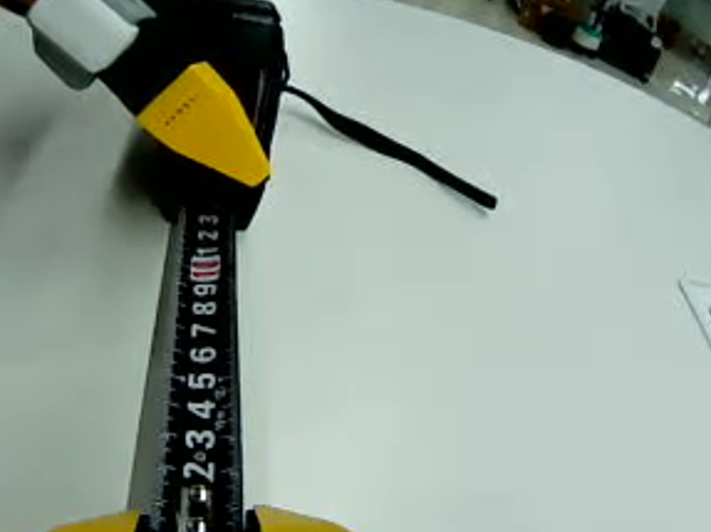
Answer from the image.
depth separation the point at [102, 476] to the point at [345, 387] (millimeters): 53
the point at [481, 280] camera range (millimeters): 252
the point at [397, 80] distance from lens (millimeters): 400
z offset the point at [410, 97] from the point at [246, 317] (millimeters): 189
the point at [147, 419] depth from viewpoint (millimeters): 148
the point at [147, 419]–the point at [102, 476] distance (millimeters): 23
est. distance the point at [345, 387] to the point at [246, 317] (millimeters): 45
